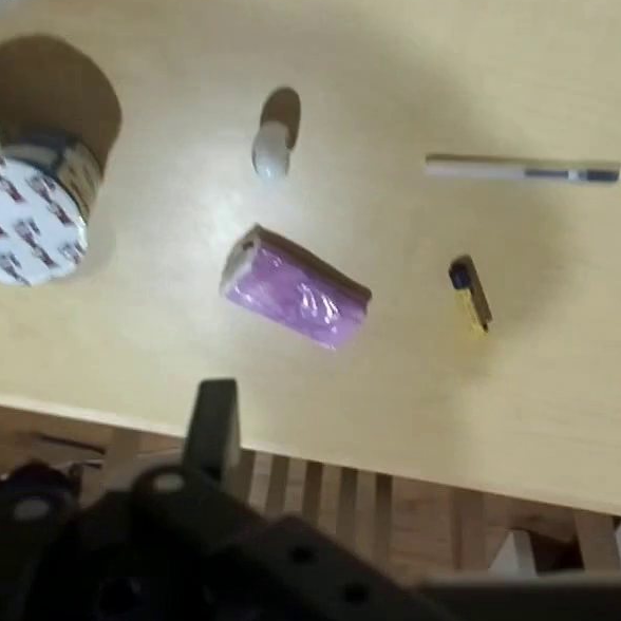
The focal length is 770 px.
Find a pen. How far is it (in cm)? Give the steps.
Location: (521, 170)
Opposite edges: (426, 165), (619, 175)
Apparent size = √((619 − 426)² + (175 − 165)²) = 193 px
True size ≈ 13.9 cm
Depth = focal length × true size / apparent size = 770 × 13.9 / 193 = 55.5 cm
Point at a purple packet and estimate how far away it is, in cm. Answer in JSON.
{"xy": [298, 294], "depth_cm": 62.0}
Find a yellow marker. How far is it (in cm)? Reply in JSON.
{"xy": [468, 294], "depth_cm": 62.2}
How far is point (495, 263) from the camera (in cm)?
61.7
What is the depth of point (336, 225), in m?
0.604
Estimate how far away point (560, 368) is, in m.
0.684
